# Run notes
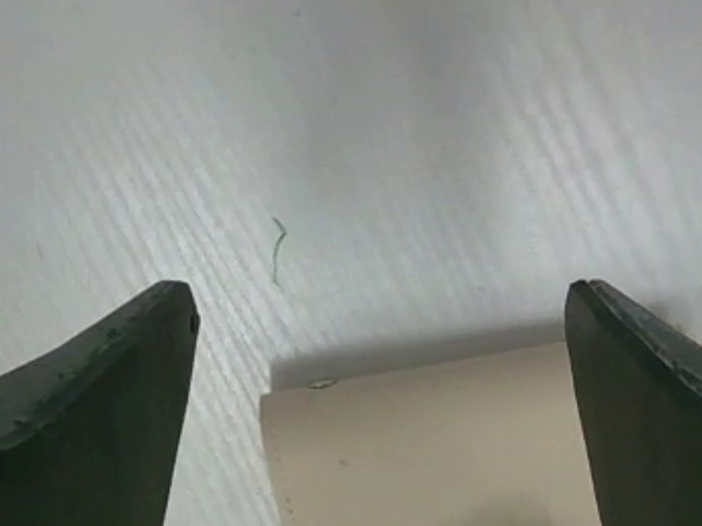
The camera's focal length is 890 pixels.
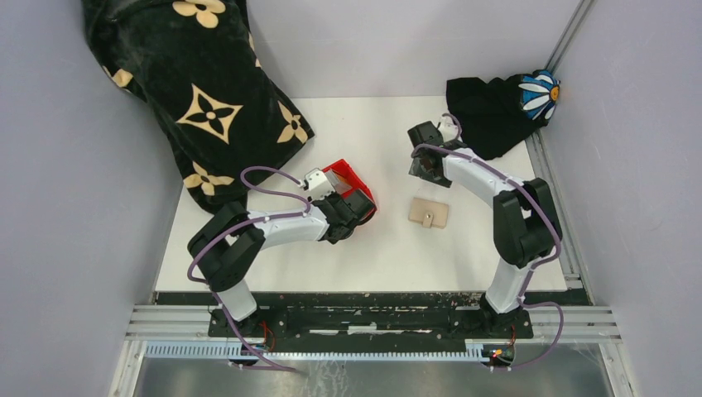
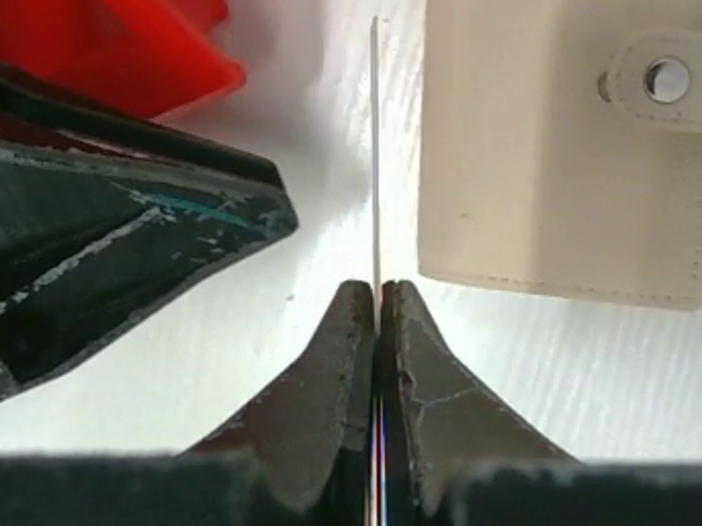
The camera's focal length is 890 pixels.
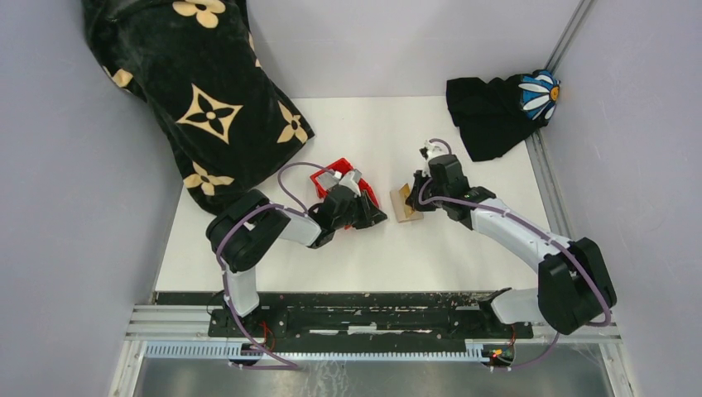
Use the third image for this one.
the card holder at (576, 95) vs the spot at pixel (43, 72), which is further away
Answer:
the spot at pixel (43, 72)
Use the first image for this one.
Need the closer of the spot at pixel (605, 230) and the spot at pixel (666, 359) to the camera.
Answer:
the spot at pixel (666, 359)
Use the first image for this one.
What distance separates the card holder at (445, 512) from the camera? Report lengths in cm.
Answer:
roughly 22.5 centimetres
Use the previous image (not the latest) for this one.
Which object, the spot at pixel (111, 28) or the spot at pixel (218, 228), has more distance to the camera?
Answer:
the spot at pixel (111, 28)
